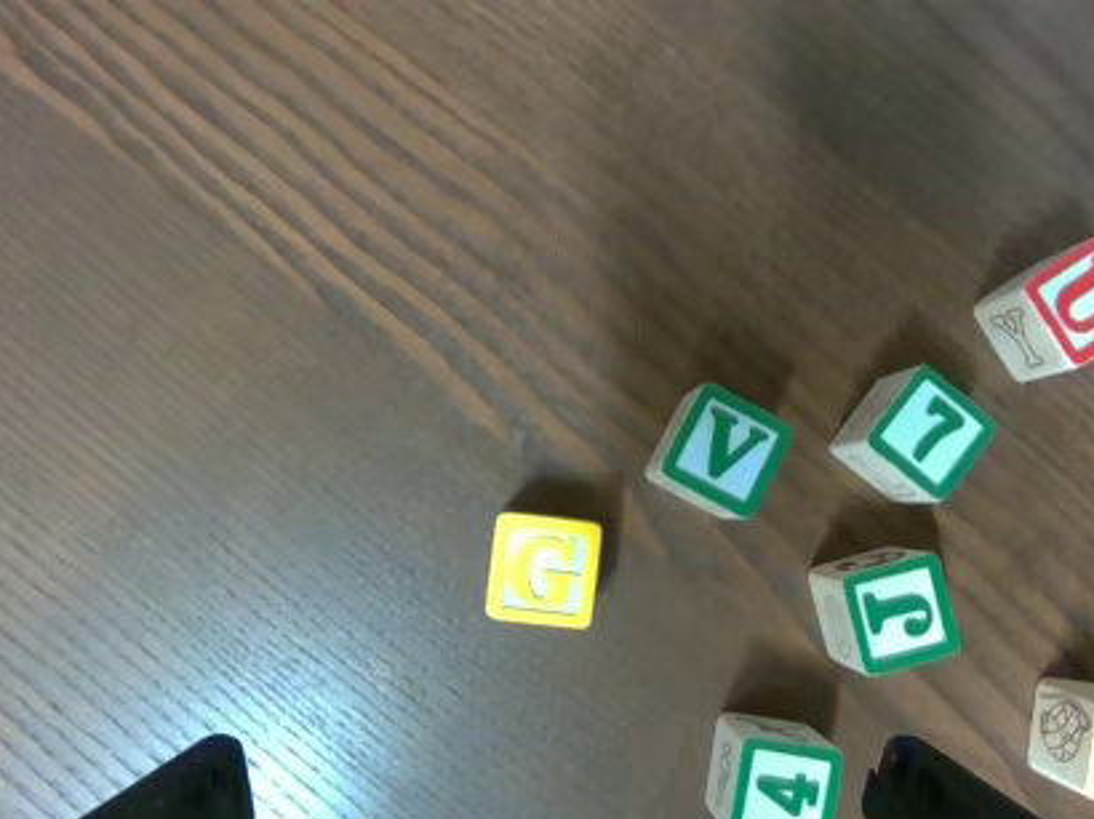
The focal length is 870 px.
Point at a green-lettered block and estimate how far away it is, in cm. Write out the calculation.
Position in the image: (721, 449)
Edge pixels: (667, 426), (772, 479)
Span in pixels = √((772 − 667)² + (479 − 426)²) = 118 px
Real span ≈ 3.4 cm
Distance = focal length × real span ÷ span in pixels = 870 × 3.4 ÷ 118 = 25.1 cm
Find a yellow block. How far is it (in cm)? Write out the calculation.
Position in the image: (542, 569)
Edge pixels: (537, 625), (550, 519)
Span in pixels = √((550 − 537)² + (625 − 519)²) = 107 px
Real span ≈ 3.0 cm
Distance = focal length × real span ÷ span in pixels = 870 × 3.0 ÷ 107 = 24.4 cm
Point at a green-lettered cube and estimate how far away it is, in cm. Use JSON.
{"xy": [775, 769], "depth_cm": 24.8}
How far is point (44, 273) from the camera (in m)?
0.271
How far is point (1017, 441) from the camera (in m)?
0.285
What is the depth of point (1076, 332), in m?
0.256
